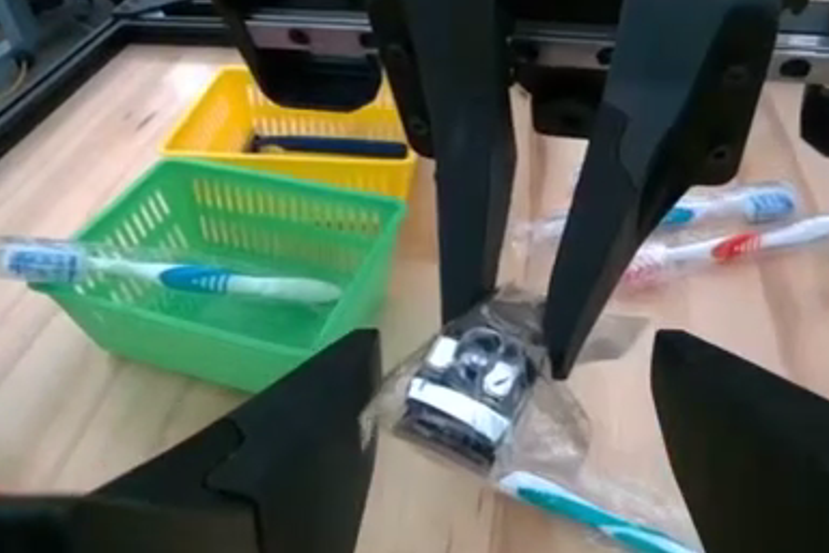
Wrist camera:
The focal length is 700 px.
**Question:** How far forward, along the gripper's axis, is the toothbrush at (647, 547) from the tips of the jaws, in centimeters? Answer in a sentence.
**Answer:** Depth-wise, along the approach, the toothbrush at (647, 547) lies in front of the fingers by 12.2 centimeters.

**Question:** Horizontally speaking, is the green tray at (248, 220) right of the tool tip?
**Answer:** No.

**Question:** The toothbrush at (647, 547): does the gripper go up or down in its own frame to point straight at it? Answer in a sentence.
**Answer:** For pointing at the toothbrush at (647, 547), the required vertical shift in the end effector's frame is down.

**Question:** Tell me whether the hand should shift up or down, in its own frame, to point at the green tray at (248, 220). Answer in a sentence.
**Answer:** To aim directly at the green tray at (248, 220), the end effector must shift, in its own frame, down.

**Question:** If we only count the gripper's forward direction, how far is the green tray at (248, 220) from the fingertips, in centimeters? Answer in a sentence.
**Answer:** The forward distance from the fingertips along the tool axis to the green tray at (248, 220) is 28.6 centimeters.

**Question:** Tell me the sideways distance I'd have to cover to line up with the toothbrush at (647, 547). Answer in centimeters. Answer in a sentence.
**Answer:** Relative to the jaws, the side-to-side position of the toothbrush at (647, 547) is 6.5 centimeters to the right.

